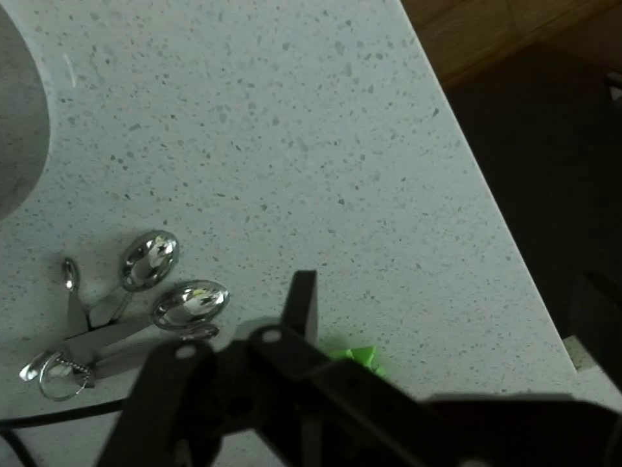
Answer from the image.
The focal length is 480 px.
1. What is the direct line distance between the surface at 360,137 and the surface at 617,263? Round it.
0.28 m
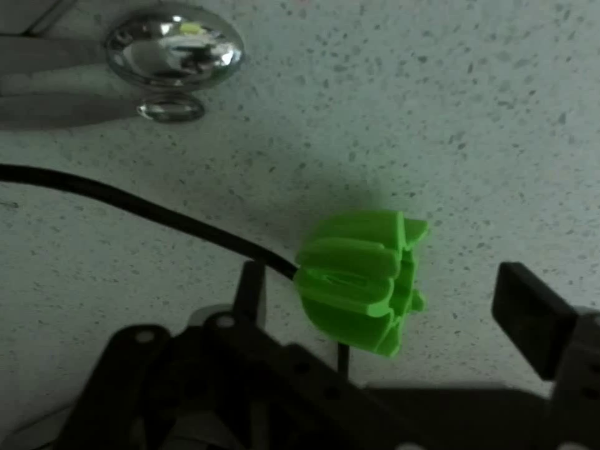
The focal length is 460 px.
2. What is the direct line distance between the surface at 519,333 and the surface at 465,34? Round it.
0.10 m
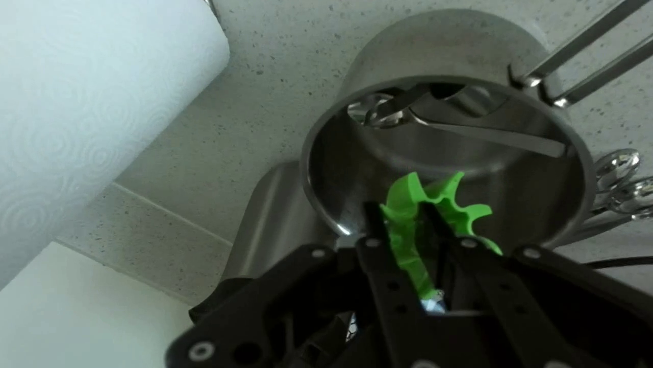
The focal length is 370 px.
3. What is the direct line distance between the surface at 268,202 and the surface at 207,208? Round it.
0.20 m
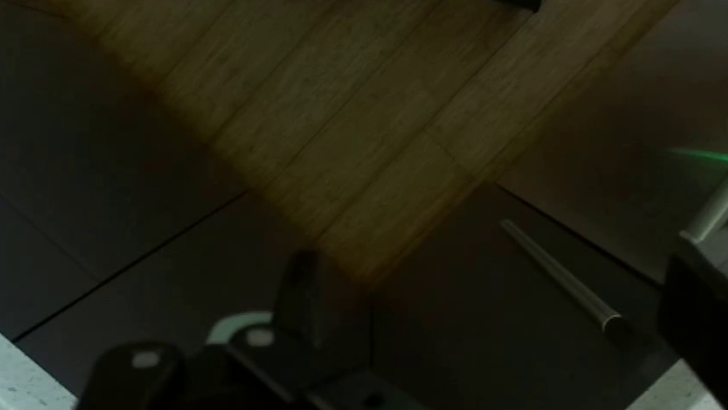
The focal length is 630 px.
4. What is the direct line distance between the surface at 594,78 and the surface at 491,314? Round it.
0.70 m
